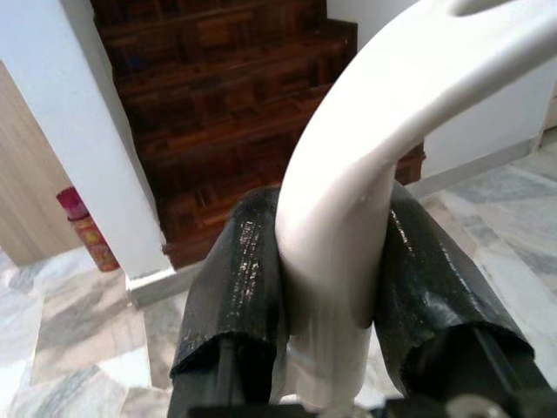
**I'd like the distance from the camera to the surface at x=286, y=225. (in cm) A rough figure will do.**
6 cm.

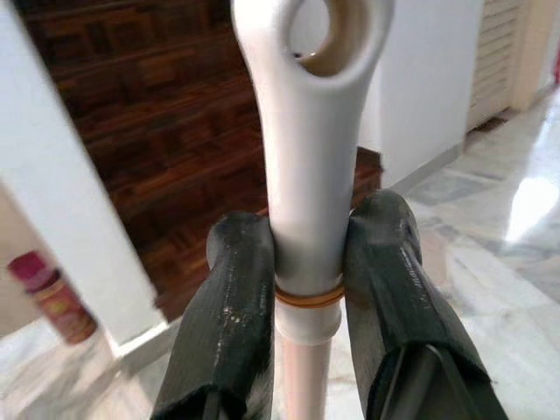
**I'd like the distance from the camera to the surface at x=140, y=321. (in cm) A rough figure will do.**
93 cm.

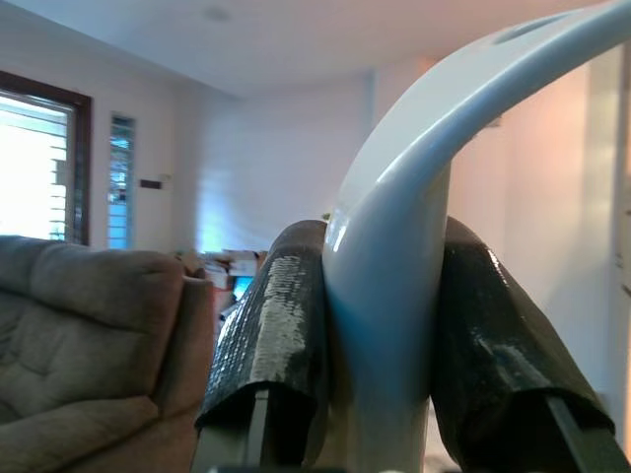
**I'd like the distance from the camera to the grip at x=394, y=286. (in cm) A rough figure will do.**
6 cm.

